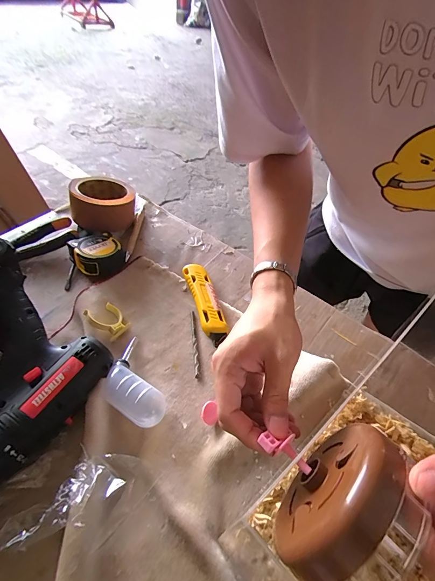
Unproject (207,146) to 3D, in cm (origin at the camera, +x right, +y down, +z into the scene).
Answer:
(-8.2, -112.5, 243.4)

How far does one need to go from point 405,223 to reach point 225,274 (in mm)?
243

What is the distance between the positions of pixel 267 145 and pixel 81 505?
389 mm

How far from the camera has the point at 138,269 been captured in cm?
47.1

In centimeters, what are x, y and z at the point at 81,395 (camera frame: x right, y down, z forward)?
(-13.8, 10.6, 31.4)

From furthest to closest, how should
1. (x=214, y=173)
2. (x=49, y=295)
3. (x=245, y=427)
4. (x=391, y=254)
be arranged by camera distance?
(x=214, y=173) > (x=49, y=295) > (x=391, y=254) > (x=245, y=427)

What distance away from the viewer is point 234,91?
30.7 cm

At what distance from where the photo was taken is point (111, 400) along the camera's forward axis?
30.2 cm

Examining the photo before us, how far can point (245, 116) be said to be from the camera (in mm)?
328

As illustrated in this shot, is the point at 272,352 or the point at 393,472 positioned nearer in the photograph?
the point at 393,472

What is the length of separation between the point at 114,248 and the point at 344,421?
370 mm

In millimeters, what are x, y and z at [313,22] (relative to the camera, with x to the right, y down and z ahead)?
(64, -179, 208)

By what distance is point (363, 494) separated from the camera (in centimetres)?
18.1

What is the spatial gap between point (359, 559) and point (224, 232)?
1.653 m

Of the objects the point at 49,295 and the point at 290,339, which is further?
the point at 49,295

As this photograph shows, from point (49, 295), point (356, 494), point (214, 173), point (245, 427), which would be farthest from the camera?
point (214, 173)

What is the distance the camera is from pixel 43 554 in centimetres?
25.2

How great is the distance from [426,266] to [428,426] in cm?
17.8

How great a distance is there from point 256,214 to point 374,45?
0.654 ft

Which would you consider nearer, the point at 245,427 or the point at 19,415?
the point at 245,427

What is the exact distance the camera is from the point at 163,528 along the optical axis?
26.8 cm

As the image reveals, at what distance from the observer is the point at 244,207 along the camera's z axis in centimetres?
190.3

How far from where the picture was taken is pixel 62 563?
23.2 cm
